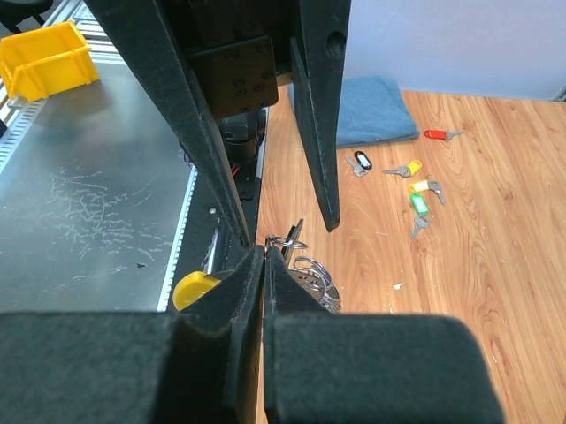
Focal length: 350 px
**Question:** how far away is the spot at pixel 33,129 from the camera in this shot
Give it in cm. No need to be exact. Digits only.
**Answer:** 67

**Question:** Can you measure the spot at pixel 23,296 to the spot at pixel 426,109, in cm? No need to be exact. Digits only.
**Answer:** 83

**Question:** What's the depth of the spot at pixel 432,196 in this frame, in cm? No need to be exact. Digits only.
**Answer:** 63

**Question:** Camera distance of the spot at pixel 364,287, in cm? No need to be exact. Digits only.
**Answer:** 53

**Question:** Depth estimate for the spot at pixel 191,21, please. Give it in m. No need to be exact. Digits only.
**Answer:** 0.13

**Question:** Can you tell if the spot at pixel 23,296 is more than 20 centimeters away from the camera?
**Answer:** yes

